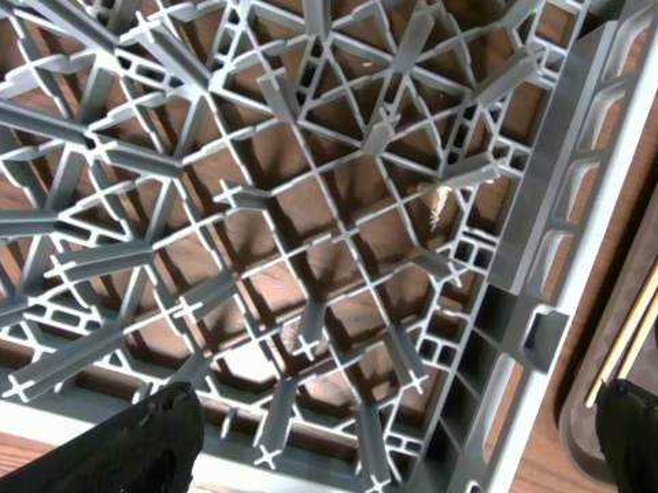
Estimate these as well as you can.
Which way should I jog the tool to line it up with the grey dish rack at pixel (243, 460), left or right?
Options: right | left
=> left
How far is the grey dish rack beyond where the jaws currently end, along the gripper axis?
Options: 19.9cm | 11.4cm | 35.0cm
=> 11.4cm
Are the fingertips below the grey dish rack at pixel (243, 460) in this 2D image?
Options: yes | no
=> no
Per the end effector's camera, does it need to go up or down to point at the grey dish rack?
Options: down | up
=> down
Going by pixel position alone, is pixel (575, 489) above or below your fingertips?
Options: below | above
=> below
